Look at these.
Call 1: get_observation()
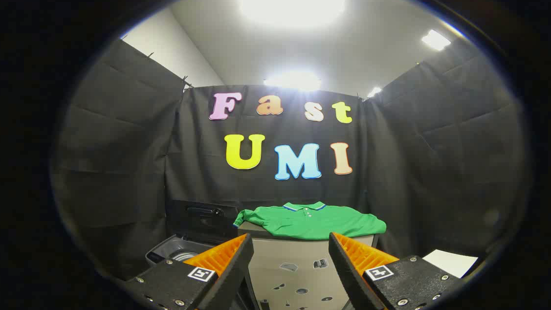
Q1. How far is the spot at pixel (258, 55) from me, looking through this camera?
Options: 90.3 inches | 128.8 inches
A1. 90.3 inches

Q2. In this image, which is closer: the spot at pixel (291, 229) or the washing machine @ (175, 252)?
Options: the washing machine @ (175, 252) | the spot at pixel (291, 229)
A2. the spot at pixel (291, 229)

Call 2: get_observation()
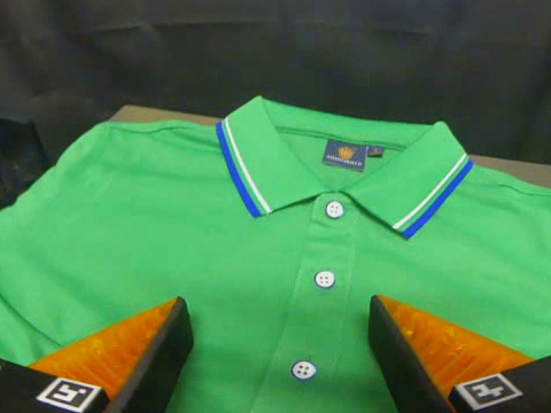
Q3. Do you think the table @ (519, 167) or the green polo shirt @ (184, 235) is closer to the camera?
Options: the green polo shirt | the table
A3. the green polo shirt

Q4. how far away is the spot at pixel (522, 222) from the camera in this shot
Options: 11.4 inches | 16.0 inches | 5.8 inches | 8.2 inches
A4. 8.2 inches

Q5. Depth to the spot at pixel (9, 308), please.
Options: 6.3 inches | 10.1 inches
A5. 6.3 inches

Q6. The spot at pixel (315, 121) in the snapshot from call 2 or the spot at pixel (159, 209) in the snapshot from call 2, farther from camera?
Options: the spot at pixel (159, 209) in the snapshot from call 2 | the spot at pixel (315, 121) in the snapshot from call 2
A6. the spot at pixel (315, 121) in the snapshot from call 2

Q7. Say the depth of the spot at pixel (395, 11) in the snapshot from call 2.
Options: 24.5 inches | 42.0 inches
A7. 24.5 inches

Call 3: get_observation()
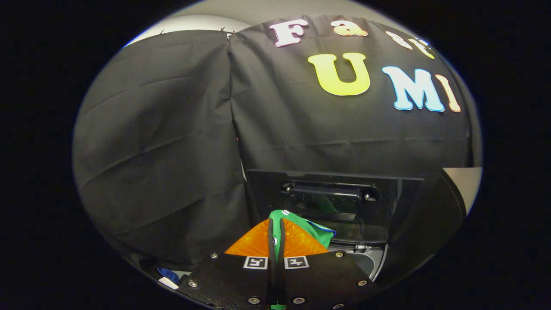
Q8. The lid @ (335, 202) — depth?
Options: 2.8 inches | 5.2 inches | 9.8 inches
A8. 9.8 inches

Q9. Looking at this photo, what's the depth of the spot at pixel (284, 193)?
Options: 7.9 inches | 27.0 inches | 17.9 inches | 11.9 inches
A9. 11.9 inches

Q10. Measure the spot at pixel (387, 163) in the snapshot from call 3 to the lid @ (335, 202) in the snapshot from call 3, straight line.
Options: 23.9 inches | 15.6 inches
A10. 23.9 inches

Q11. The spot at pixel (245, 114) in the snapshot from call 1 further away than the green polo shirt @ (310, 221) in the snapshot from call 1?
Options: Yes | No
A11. Yes

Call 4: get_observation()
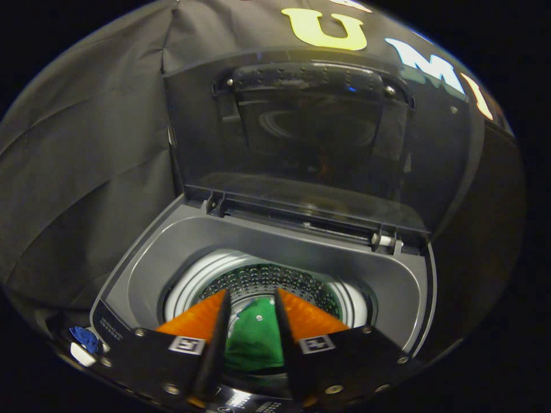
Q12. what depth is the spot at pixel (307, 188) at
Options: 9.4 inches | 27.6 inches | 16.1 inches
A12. 9.4 inches

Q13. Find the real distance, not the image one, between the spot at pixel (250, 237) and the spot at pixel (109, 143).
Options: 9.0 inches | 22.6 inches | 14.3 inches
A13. 22.6 inches

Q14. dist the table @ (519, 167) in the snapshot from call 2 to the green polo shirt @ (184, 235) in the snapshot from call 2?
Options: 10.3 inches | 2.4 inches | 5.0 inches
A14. 10.3 inches

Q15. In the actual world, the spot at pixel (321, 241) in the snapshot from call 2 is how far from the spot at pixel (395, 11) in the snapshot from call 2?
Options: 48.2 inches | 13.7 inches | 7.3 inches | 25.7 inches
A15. 25.7 inches

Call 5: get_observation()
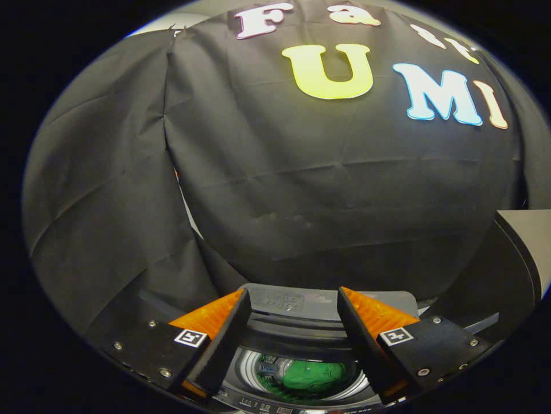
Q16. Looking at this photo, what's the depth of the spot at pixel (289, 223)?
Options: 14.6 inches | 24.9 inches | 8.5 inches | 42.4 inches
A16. 24.9 inches

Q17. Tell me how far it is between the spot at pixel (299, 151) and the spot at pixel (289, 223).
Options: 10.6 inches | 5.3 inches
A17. 10.6 inches

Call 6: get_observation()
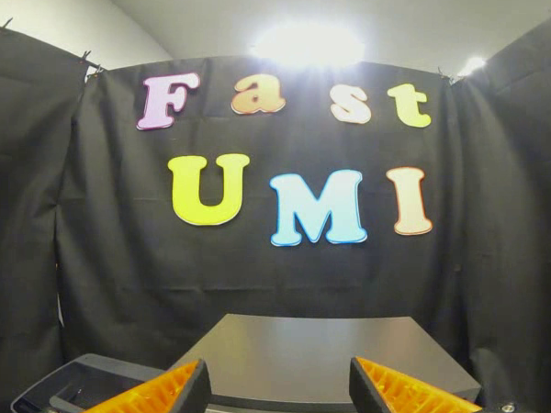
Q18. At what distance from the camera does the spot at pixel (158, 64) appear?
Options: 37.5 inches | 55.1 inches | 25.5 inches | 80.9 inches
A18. 25.5 inches

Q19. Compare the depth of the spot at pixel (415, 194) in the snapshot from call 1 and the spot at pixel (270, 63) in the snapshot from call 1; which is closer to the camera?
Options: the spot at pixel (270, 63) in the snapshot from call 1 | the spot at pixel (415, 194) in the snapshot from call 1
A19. the spot at pixel (415, 194) in the snapshot from call 1

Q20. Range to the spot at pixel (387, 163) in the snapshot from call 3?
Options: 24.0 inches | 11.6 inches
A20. 24.0 inches

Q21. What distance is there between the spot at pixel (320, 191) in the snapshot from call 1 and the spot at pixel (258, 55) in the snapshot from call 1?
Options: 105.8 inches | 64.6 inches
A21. 105.8 inches

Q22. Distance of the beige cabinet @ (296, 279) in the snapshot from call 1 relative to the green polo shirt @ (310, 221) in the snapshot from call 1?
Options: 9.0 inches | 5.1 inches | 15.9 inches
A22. 9.0 inches

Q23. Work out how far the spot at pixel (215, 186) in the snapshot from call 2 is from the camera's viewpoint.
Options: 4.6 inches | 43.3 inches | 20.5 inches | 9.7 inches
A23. 9.7 inches

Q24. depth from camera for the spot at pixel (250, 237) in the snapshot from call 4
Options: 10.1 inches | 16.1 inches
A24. 10.1 inches

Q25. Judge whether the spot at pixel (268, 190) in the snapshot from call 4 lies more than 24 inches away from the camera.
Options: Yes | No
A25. No

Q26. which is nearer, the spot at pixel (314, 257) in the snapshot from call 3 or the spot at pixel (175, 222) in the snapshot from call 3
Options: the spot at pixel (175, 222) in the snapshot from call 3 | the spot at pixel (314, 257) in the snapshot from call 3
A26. the spot at pixel (314, 257) in the snapshot from call 3

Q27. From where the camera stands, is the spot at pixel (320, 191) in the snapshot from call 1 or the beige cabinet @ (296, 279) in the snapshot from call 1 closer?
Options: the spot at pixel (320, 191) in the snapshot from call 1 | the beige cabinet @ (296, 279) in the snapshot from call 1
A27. the beige cabinet @ (296, 279) in the snapshot from call 1

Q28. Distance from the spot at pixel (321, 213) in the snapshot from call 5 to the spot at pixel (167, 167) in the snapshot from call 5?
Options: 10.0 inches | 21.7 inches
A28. 21.7 inches

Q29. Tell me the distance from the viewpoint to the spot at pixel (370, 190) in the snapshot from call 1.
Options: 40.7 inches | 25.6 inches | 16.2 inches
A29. 40.7 inches

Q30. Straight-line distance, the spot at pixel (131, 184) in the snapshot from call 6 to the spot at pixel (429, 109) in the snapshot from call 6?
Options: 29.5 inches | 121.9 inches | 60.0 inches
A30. 29.5 inches

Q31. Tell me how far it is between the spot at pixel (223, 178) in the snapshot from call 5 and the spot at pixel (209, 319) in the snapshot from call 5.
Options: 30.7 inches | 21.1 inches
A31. 21.1 inches

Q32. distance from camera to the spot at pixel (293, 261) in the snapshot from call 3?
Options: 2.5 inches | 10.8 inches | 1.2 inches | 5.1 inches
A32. 2.5 inches

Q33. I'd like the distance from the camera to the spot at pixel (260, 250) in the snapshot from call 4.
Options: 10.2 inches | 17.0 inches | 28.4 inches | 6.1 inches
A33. 10.2 inches

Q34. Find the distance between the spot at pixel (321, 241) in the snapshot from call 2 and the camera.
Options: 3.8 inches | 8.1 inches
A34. 8.1 inches

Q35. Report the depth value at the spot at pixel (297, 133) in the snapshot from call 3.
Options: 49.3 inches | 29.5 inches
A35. 29.5 inches

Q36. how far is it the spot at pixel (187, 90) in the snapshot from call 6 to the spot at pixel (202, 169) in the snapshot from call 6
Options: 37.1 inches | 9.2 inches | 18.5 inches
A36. 9.2 inches

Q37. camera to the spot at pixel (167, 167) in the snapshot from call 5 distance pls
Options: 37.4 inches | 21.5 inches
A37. 21.5 inches

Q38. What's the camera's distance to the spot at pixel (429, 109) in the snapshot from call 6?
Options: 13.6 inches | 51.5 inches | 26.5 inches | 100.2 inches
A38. 26.5 inches

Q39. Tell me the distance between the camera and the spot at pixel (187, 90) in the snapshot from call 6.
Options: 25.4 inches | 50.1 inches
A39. 25.4 inches

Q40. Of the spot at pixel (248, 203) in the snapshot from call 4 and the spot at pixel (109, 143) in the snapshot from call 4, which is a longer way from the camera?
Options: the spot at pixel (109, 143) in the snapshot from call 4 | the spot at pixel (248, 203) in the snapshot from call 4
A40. the spot at pixel (109, 143) in the snapshot from call 4

